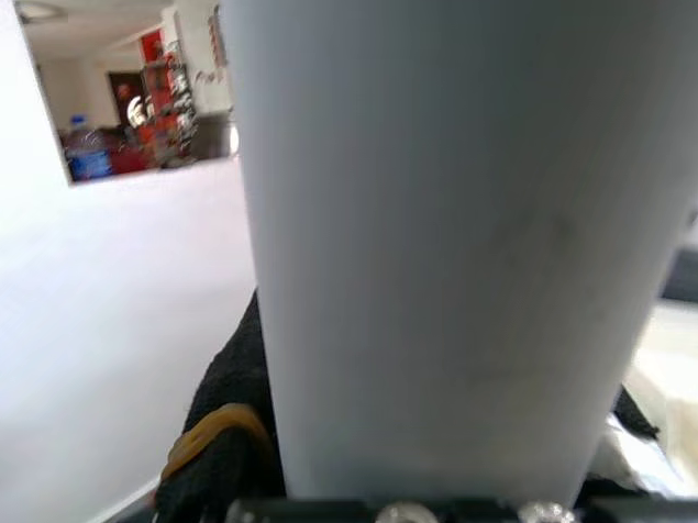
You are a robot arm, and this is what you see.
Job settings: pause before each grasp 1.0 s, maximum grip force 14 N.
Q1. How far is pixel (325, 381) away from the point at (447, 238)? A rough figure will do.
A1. 28 millimeters.

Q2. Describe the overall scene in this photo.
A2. A large, smooth grey surface fills most of the view, very close to the camera. Behind it is a plain white wall with an opening at the upper left, through which a room with red items and a clear bottle with a blue label can be seen. Some black fabric with a tan band shows at the lower left.

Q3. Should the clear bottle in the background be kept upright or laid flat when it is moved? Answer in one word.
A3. Upright

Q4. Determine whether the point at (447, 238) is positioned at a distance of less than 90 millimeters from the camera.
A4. Yes.

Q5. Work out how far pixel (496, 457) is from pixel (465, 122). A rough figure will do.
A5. 48 millimeters.

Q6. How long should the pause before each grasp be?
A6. The pause before each grasp should be 1.0 s.

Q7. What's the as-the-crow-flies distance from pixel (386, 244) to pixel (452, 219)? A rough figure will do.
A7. 8 millimeters.

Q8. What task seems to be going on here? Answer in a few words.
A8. Unclear; perhaps handling a large grey object

